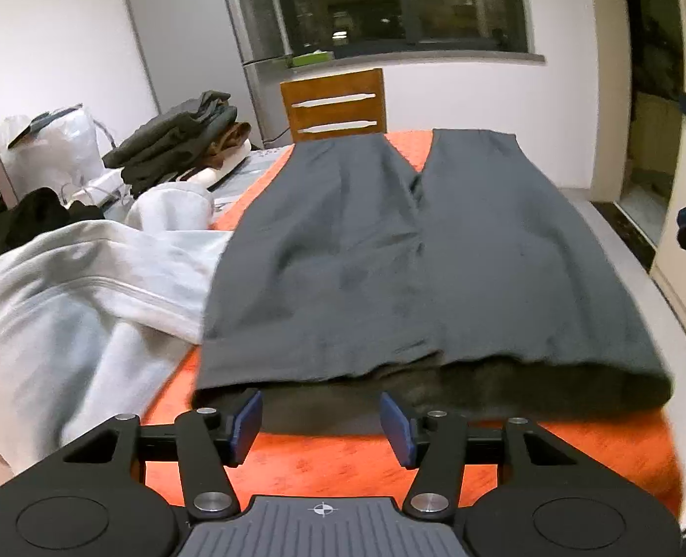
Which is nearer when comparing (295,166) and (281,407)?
(281,407)

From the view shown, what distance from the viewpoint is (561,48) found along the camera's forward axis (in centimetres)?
153.9

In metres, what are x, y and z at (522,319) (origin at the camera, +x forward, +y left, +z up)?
(0.239, -0.128, -0.027)

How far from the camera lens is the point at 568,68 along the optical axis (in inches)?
63.11

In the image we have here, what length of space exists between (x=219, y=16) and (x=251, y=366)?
1570 millimetres

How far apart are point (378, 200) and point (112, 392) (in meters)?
0.378

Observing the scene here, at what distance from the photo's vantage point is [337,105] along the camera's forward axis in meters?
1.362

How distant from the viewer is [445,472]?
7.0cm

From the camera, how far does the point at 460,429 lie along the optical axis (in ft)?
0.299

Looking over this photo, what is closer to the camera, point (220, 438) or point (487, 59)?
point (220, 438)

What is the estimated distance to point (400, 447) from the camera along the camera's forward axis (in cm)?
10.0

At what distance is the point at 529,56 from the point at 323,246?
205.7cm

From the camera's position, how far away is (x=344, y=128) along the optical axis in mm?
1409

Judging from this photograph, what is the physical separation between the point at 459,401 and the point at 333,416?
0.271 ft

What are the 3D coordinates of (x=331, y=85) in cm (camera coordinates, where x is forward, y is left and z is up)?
(132.6, 3.8, 77.4)

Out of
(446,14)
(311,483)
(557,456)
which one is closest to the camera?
(557,456)

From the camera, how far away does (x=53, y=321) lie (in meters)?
0.267

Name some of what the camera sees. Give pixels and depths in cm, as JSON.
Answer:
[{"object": "pale grey sweatshirt", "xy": [67, 305], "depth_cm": 29.1}, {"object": "orange table cover", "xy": [353, 462], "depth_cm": 21.1}, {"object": "wooden chair", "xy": [336, 106], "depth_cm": 136.3}]
